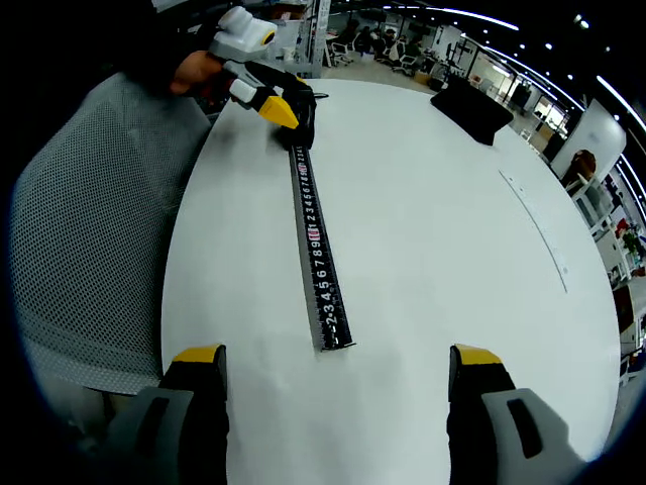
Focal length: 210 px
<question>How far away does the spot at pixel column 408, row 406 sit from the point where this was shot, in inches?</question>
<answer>5.3 in</answer>
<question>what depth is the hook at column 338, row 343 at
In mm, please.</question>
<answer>146 mm</answer>
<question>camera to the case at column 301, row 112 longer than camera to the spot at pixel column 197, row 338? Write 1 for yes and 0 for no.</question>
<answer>1</answer>
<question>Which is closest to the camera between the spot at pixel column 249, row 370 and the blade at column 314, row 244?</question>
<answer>the spot at pixel column 249, row 370</answer>
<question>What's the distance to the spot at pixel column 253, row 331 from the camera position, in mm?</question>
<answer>158 mm</answer>
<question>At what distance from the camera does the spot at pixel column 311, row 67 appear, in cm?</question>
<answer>79.4 cm</answer>
